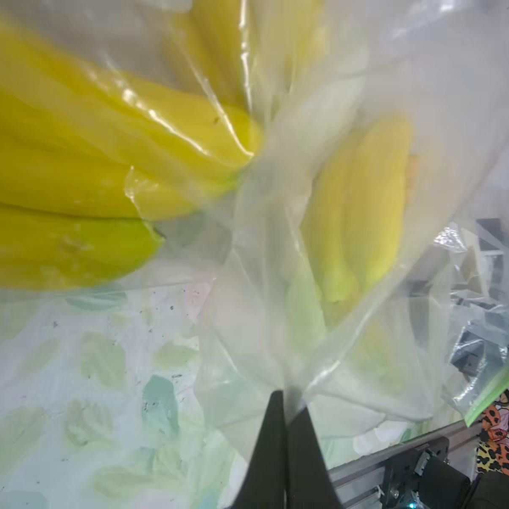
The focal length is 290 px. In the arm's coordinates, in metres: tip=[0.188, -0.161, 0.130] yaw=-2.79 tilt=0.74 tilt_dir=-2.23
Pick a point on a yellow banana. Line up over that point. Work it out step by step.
Yellow banana: at (33, 257)
Spot straight below the gripper: (175, 309)
Gap right in the picture ≈ -0.068 m
Gap up in the picture ≈ 0.043 m
Picture right, in the arm's axes = (cos(yaw), sin(yaw)) = (cos(-2.79), sin(-2.79)) = (-0.939, -0.344)
Picture up, in the arm's axes = (-sin(yaw), cos(yaw)) = (0.344, -0.939)
Move = gap right * picture right + gap up * picture up = -0.068 * (-0.939, -0.344) + 0.043 * (0.344, -0.939) = (0.079, -0.017) m
New position = tip + move = (0.188, -0.161) + (0.079, -0.017) = (0.267, -0.178) m
Length of the move = sqrt(0.079^2 + (-0.017)^2) = 0.081 m
Lined up to begin with (within 0.02 m)? 0.081 >= 0.02, so no
